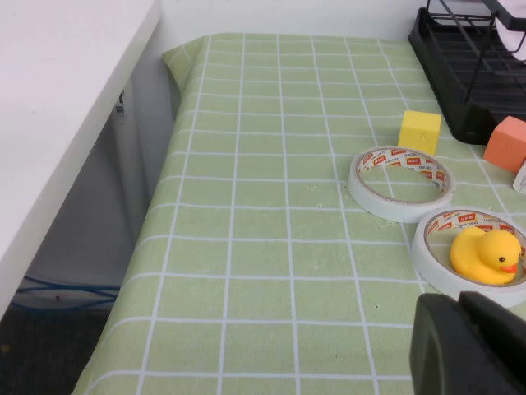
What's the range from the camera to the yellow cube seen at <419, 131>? 47.5 centimeters, roughly.
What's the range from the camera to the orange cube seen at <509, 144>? 48.1 centimeters, roughly.
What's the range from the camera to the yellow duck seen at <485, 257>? 36.2 centimeters, roughly.
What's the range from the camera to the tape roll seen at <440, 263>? 36.9 centimeters, roughly.
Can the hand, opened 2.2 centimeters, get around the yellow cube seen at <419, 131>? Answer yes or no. no
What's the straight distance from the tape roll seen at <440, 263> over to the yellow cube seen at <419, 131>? It's about 15.7 centimeters.
